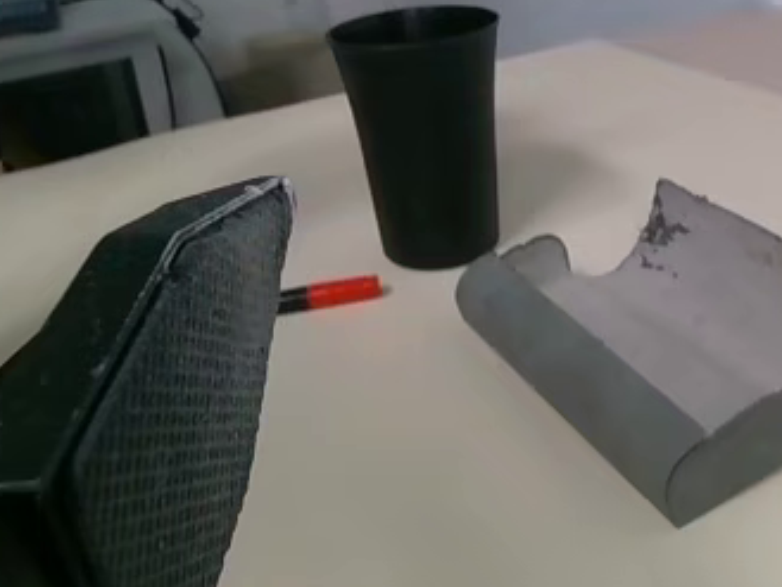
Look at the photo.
Measured end to end, the cup is approximately 127 millimeters.
Width-wise, the cup comes in at 66 millimeters.
The distance from the cup to the case is 147 millimeters.
The depth of the case is 378 millimeters.
